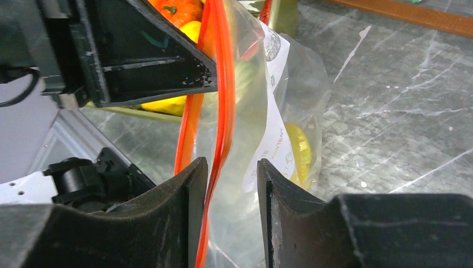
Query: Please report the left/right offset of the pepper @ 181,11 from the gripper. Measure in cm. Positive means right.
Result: -9.6
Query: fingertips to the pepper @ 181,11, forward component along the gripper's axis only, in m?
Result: 0.338
